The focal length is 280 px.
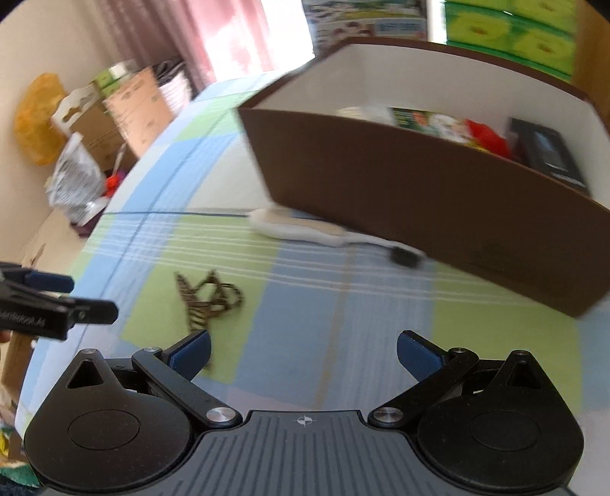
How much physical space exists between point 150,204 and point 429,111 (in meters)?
0.413

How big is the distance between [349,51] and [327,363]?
0.391 metres

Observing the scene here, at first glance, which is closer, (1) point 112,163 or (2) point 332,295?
(2) point 332,295

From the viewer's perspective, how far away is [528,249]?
15.7cm

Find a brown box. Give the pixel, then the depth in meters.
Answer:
(439, 214), 0.189 meters

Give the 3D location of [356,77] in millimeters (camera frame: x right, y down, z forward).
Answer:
(78, -279, 356)

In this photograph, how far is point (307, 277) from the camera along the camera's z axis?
0.253 metres

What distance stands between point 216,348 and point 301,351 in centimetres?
7.5

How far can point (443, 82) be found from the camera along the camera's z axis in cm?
29.2

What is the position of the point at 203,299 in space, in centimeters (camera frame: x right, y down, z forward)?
(-9.7, 3.5, 26.3)

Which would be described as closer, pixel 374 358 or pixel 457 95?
pixel 374 358

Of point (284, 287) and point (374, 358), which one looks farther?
point (284, 287)

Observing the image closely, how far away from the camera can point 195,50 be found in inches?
44.96

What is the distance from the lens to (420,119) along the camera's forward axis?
30.1 centimetres

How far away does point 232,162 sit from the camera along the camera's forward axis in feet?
1.239

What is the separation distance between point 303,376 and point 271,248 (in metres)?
0.129

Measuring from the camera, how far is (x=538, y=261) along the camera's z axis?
15.7cm

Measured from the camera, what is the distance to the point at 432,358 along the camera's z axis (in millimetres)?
95
